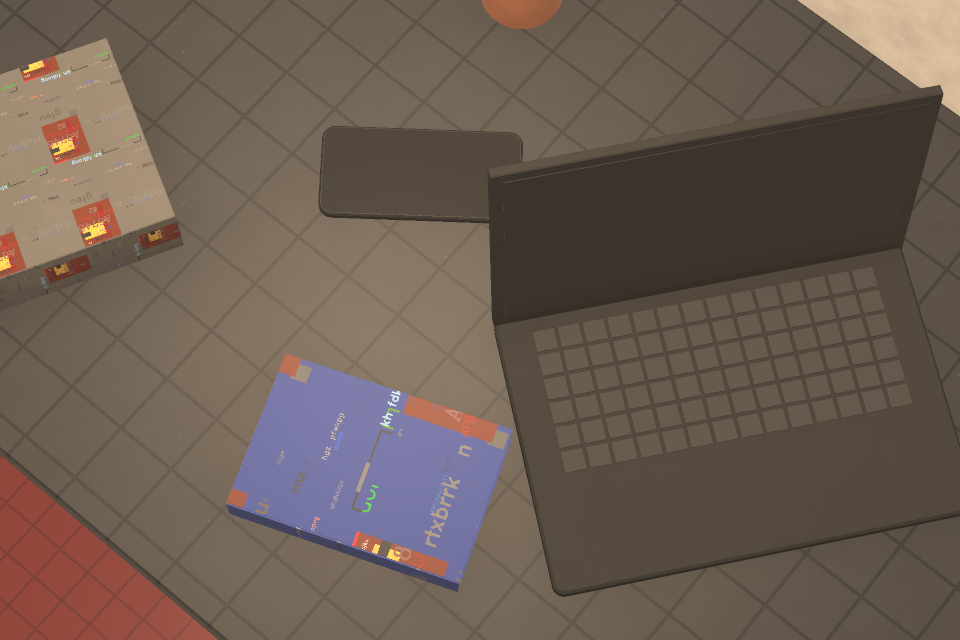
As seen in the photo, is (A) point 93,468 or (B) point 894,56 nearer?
(A) point 93,468

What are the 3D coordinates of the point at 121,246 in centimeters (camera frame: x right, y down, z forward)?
(-26.5, -5.4, 159.6)

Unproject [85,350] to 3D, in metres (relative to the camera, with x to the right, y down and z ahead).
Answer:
(-0.294, 0.023, 1.607)

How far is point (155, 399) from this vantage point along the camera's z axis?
1.595 m

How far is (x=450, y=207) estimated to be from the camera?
1.644m

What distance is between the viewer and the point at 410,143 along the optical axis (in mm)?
1662

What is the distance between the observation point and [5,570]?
2481mm

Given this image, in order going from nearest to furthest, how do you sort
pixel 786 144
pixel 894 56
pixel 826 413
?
pixel 786 144
pixel 826 413
pixel 894 56

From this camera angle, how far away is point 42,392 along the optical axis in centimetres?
159.5

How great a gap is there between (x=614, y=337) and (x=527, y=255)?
115 millimetres

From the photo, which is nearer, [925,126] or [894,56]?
[925,126]

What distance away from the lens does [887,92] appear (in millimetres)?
1695

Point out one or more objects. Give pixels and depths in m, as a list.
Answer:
- laptop [721,342]: 1.607 m
- book [370,472]: 1.551 m

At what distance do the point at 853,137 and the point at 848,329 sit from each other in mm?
179

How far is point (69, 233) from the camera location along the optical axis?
1.578 meters

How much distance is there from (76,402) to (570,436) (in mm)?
366

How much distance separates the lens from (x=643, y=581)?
5.105ft

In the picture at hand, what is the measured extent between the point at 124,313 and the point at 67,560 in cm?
93.7
